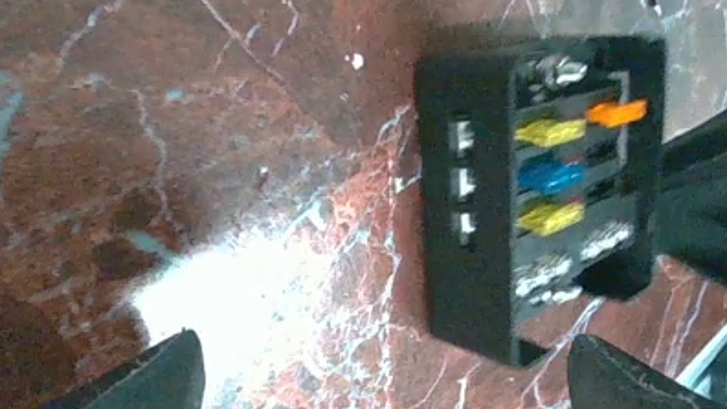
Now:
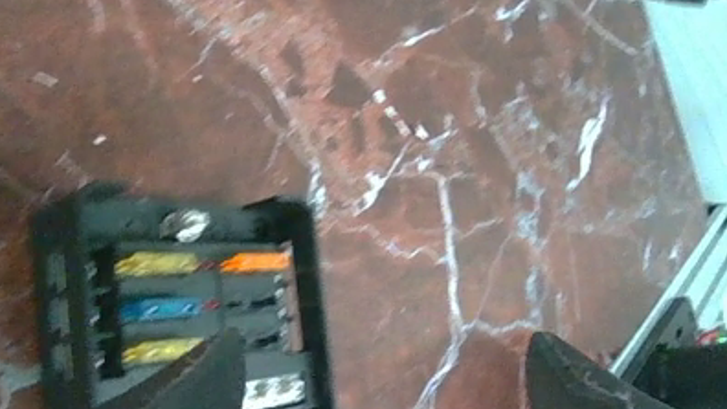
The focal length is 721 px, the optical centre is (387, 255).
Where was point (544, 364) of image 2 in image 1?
on the gripper
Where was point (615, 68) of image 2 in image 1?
out of view
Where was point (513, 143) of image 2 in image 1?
out of view
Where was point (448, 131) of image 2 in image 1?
[683, 9]
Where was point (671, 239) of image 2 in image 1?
out of view
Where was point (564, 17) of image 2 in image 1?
out of view
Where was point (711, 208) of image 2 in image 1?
out of view
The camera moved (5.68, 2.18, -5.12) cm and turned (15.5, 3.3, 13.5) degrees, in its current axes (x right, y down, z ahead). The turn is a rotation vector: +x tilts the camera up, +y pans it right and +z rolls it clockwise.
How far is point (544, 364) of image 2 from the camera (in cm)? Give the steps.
Same point in image 1: it moves with the camera, so can't triangulate
Depth ~ 13.8 cm
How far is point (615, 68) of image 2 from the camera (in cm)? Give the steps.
Same point in image 1: out of view, so can't triangulate
Depth ~ 56.4 cm
